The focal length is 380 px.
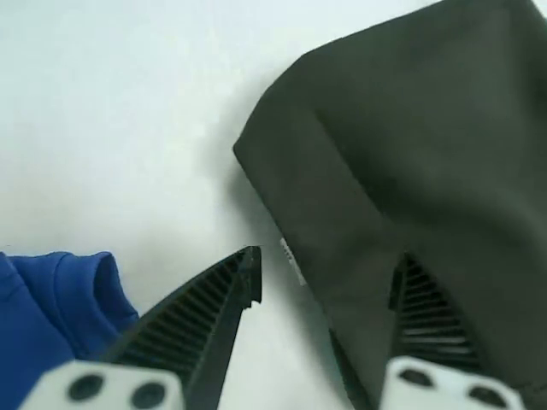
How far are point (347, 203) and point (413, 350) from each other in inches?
3.28

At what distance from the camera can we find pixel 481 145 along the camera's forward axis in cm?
16.3

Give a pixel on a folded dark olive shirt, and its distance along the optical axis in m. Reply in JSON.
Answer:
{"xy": [419, 163], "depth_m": 0.158}

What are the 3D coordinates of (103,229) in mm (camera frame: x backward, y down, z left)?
(-192, 12, 88)

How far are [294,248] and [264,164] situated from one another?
3.8 cm

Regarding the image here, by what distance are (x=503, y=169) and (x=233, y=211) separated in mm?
122

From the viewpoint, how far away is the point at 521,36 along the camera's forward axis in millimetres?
175

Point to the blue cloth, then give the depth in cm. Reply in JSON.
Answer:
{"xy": [60, 291], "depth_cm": 16.0}

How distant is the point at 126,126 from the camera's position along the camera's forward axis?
20.4 cm

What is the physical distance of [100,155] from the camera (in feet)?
0.659

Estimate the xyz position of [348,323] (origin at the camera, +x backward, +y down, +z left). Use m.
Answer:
(-0.153, 0.047, -0.026)

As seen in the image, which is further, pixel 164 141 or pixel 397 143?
pixel 164 141

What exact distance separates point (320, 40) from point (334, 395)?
0.597ft

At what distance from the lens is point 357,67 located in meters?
0.170

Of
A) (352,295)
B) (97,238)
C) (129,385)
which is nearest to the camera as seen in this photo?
(129,385)

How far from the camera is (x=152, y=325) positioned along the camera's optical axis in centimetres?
9.1

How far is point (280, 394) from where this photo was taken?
17.5 centimetres

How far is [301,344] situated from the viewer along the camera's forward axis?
17.9 cm

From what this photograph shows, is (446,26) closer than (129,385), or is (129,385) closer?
(129,385)
